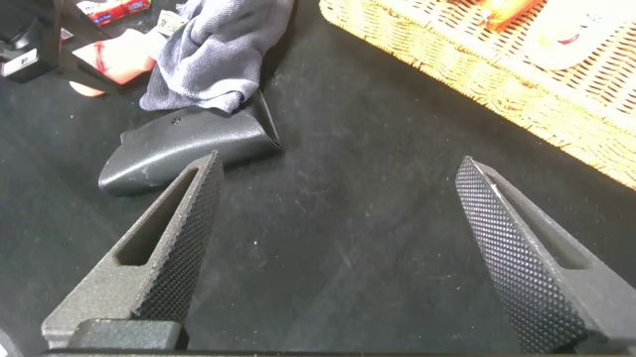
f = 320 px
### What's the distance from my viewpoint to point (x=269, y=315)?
Roughly 28.5 cm

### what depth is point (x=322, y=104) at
Roughly 31.9 cm

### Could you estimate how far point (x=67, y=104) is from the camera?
Roughly 37.9 cm

